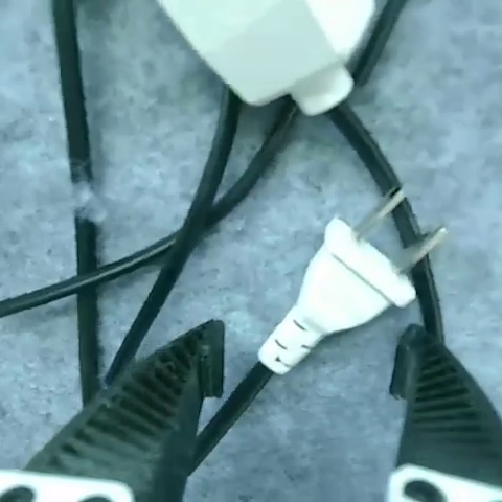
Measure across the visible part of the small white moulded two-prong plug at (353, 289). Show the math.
Actual size ≈ 2.3 cm
Endpoints: (309, 265), (387, 308)
Size in pixels = √((387 − 309)² + (308 − 265)²) = 89 px
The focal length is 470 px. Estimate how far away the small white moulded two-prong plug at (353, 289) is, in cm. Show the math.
Distance from the camera = focal length × actual size / size in pixels = 470 × 2.3 / 89 = 12.1 cm
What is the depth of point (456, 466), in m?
0.080
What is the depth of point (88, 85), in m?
0.129
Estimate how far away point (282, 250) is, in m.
0.134
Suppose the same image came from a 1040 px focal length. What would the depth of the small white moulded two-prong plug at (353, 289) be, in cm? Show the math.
Distance from the camera = focal length × actual size / size in pixels = 1040 × 2.3 / 89 = 26.9 cm
